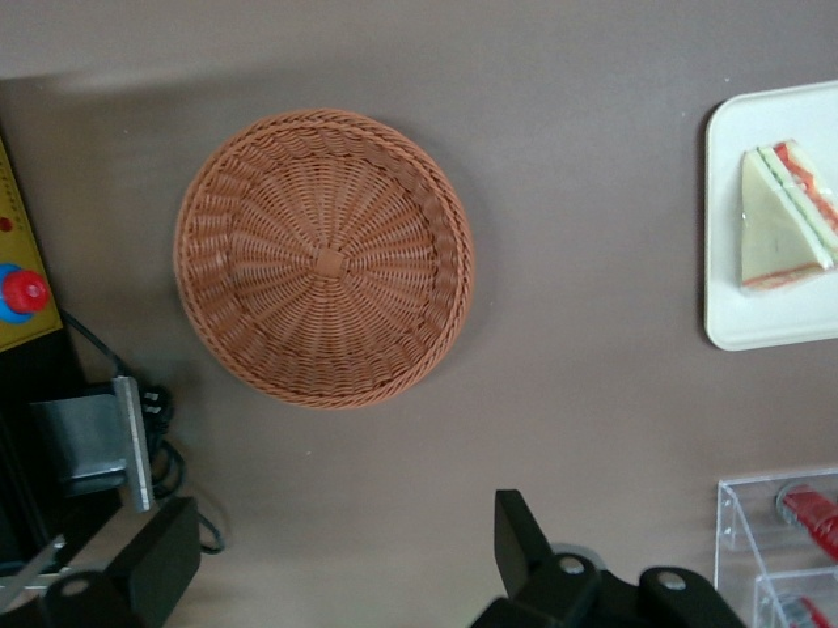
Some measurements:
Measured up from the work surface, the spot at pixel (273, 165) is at 0.020 m.
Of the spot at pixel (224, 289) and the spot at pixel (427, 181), the spot at pixel (224, 289) is lower.
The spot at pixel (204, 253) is 0.033 m above the work surface.
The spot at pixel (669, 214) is 0.000 m above the work surface.
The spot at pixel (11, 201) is 0.030 m above the work surface.
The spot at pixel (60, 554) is 0.112 m above the work surface.
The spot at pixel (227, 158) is 0.048 m above the work surface.
